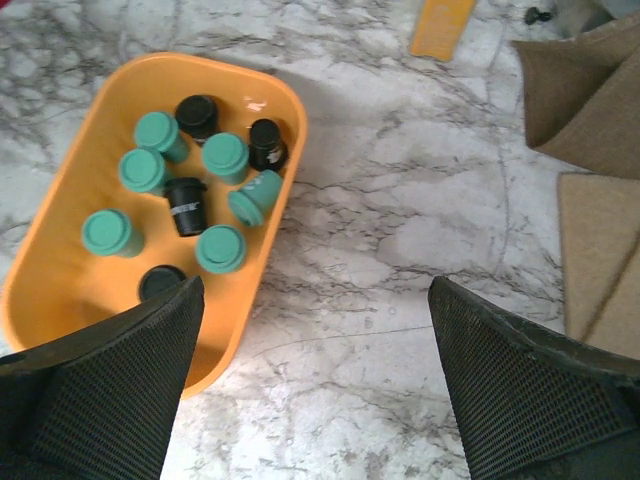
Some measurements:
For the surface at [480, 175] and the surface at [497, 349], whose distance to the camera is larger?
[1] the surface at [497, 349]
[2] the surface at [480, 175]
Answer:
2
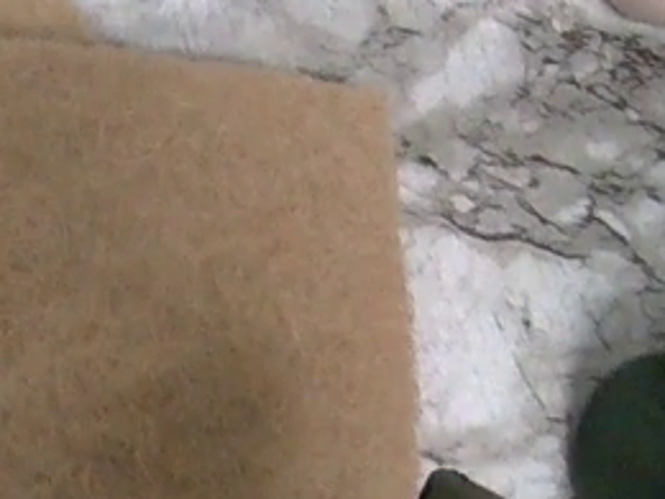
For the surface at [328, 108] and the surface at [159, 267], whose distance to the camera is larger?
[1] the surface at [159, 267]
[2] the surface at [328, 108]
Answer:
2
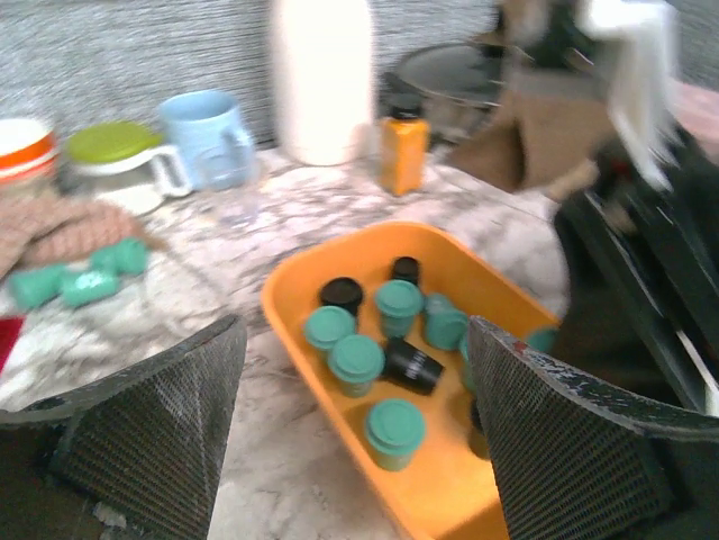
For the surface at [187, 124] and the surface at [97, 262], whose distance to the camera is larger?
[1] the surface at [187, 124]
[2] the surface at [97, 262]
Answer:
1
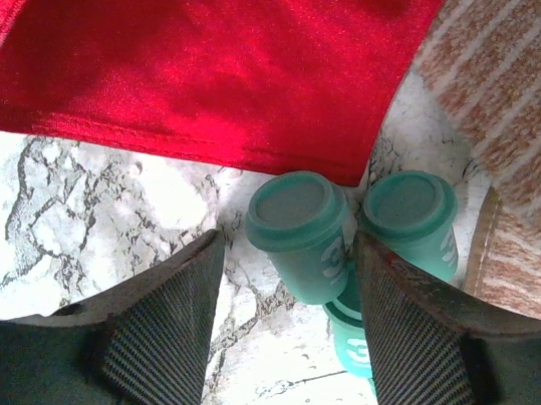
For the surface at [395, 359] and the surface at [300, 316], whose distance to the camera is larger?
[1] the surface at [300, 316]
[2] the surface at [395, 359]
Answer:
1
